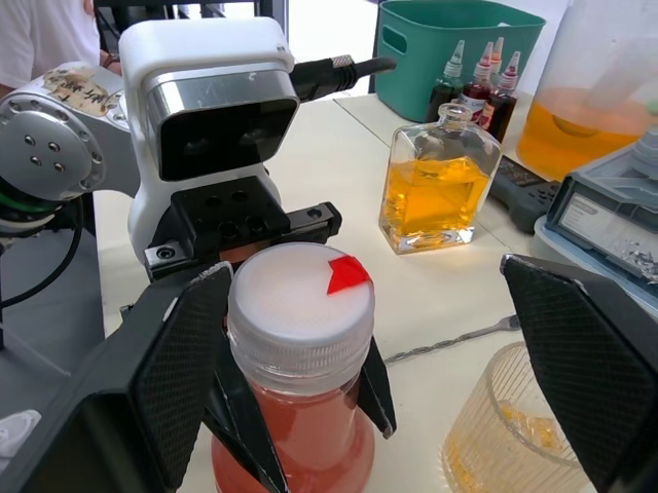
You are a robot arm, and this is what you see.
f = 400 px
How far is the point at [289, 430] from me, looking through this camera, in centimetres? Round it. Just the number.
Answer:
11
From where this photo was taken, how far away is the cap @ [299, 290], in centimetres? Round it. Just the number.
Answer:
10
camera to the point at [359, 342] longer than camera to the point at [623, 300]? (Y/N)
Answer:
Y
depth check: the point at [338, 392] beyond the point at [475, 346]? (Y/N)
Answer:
N
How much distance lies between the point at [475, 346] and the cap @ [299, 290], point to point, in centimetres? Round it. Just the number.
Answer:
27
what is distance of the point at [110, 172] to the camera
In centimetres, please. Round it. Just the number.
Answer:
21
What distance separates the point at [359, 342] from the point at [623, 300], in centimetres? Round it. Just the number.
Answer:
5
